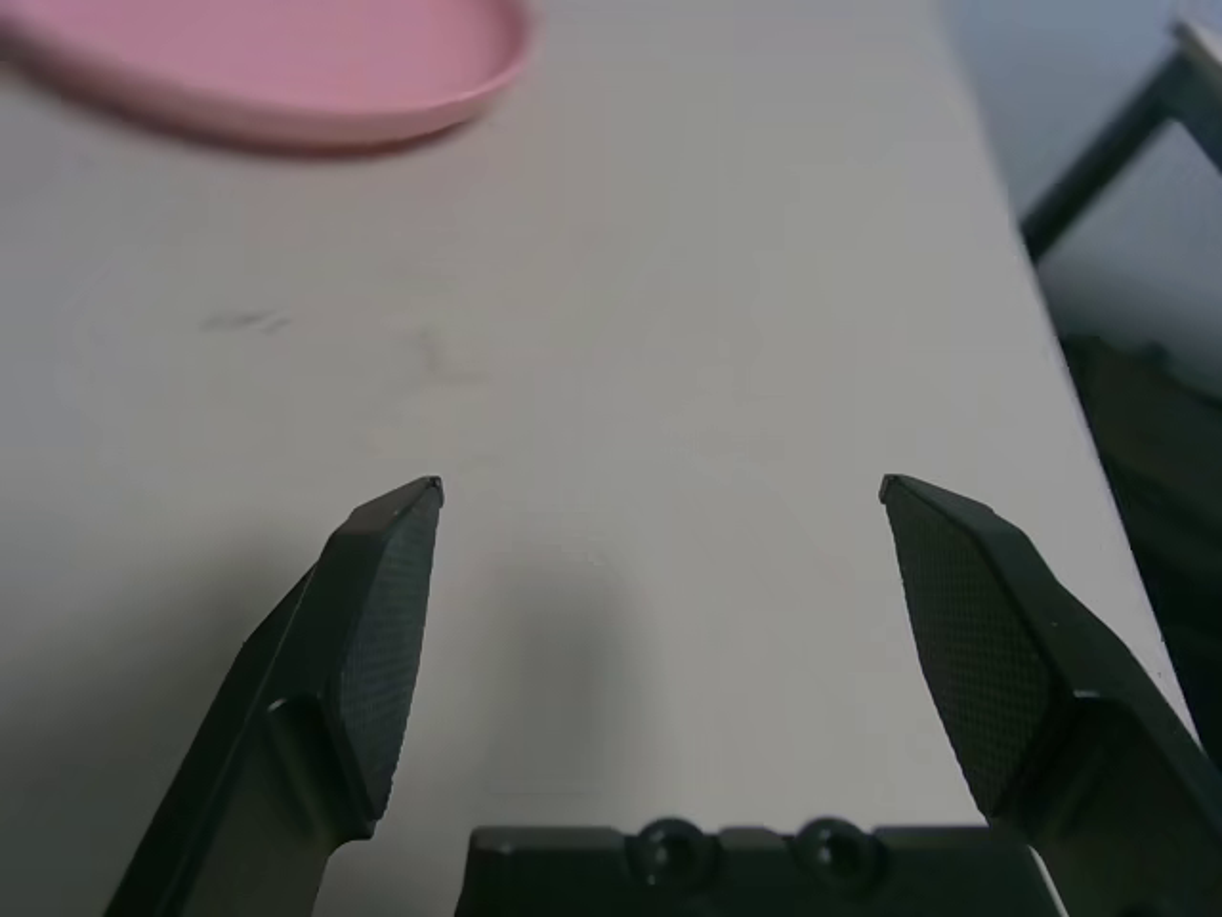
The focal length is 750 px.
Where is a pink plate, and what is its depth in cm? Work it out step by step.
Position in the image: (268, 67)
Endpoints: (44, 75), (514, 75)
Size in the image = 514 - 44 = 470 px
Real size ≈ 15.0 cm
Depth = focal length * real size / size in the image = 750 * 15.0 / 470 = 23.9 cm
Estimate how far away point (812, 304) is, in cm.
28.8
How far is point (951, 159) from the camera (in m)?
0.414
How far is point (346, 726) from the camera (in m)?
0.081
